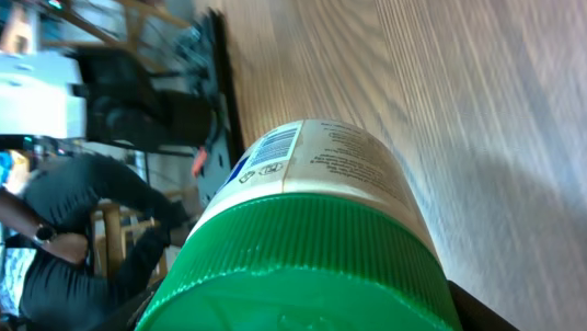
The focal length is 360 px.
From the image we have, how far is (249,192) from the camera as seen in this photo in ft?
0.261

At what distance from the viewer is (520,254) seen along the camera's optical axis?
220 millimetres

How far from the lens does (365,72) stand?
31.6 cm

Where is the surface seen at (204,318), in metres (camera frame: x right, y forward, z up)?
(-0.016, 0.064, -0.027)

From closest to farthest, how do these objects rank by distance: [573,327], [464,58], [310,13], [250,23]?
1. [573,327]
2. [464,58]
3. [310,13]
4. [250,23]

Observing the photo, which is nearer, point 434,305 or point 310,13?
point 434,305

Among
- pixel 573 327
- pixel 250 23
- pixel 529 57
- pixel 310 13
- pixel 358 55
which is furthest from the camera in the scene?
pixel 250 23

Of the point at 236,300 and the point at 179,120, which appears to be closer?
the point at 236,300

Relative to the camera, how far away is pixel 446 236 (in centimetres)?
25.5

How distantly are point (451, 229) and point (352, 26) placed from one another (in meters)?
0.202

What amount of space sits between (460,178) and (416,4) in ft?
0.474

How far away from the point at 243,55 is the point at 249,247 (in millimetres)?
422

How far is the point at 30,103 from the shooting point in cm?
30.7

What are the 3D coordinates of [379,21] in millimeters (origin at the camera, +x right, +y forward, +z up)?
(76, 308, 126)

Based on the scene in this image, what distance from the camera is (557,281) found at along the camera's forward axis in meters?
0.205

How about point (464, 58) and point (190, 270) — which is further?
point (464, 58)

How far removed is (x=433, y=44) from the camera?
0.888 ft

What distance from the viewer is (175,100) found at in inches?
14.76

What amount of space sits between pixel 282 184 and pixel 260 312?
0.027 m

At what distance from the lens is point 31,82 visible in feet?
0.990

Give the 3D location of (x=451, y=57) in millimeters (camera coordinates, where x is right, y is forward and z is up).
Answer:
(119, 260, 81)

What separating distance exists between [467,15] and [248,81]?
0.262 meters
